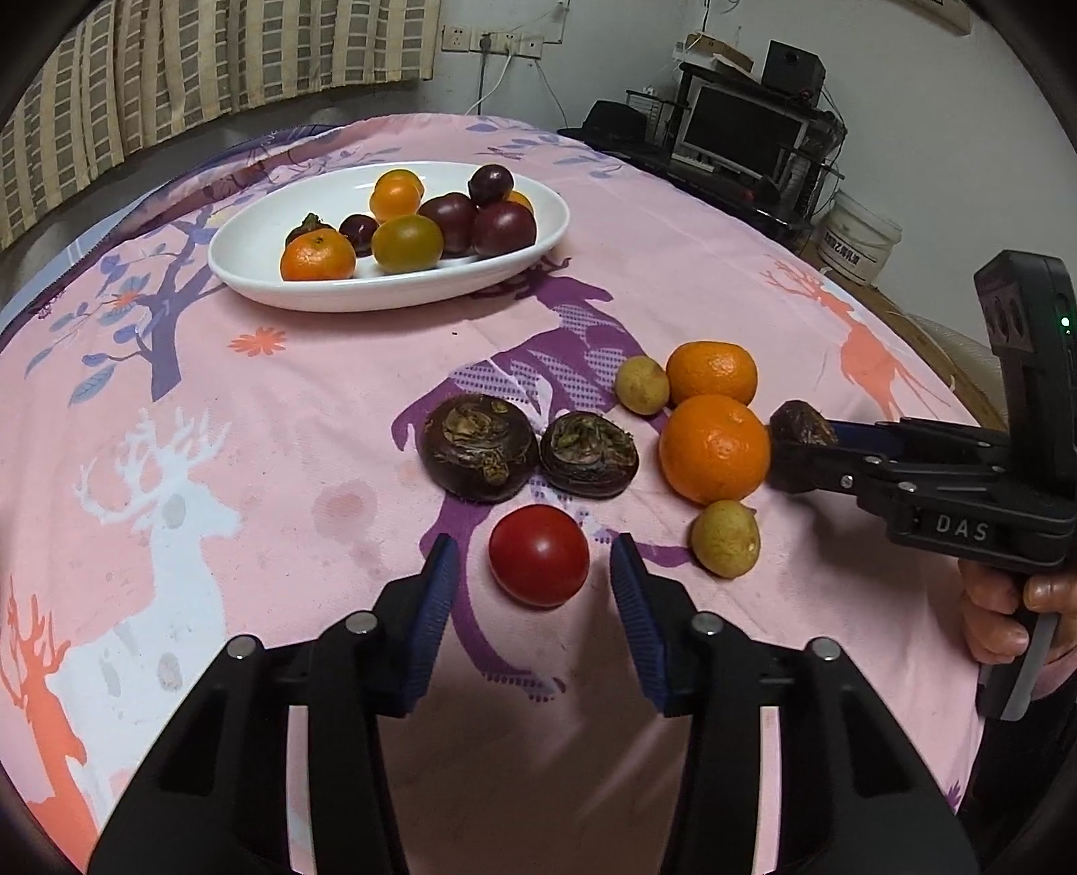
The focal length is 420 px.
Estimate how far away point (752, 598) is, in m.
0.131
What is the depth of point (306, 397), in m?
0.163
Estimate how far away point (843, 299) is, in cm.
32.3
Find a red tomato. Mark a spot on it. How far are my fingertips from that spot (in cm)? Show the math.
Where the fingertips would meet: at (532, 551), depth ~ 13.1 cm
Red tomato: at (538, 554), depth ~ 11.3 cm
Forward = object depth - fingertip depth = 11.3 - 13.1 = -1.8 cm
Right of the fingertips ~ 0.2 cm
Down from the fingertips ~ -0.4 cm
Distance = sqrt(forward**2 + right**2 + down**2) = sqrt((-1.8)**2 + 0.2**2 + (-0.4)**2) = 1.9 cm
